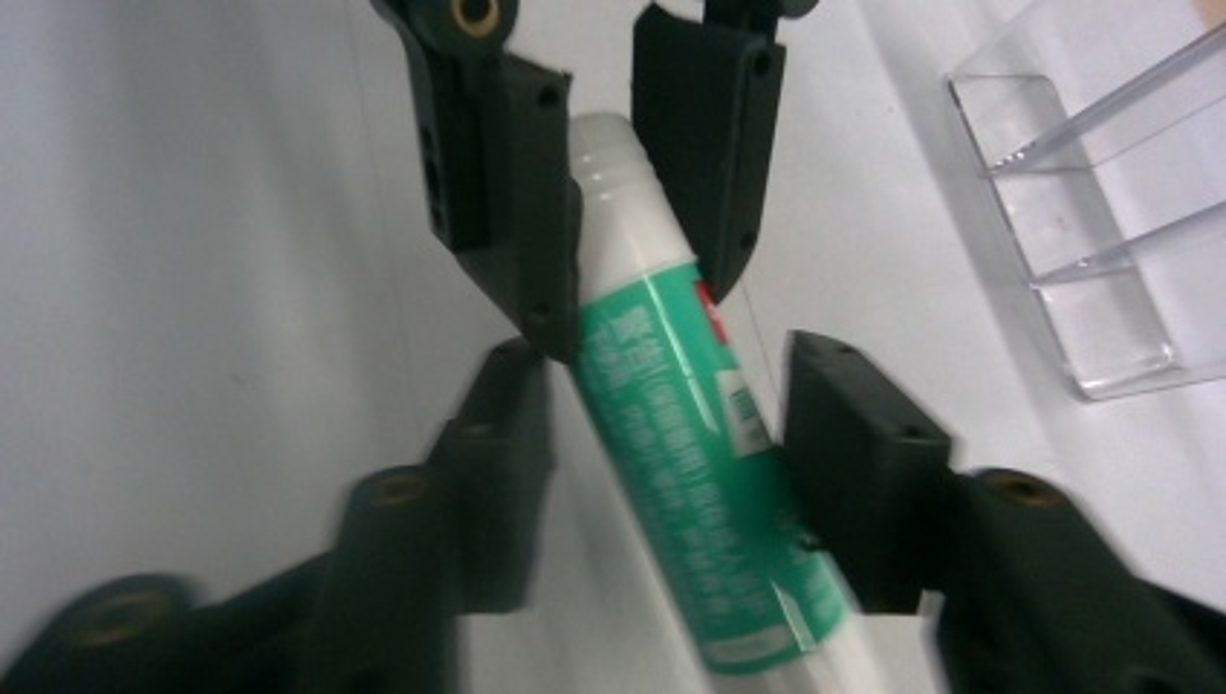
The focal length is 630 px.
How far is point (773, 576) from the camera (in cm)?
8.3
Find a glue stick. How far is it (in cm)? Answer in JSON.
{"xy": [756, 585], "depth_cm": 8.5}
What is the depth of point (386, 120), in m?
0.157
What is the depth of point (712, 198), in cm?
9.7
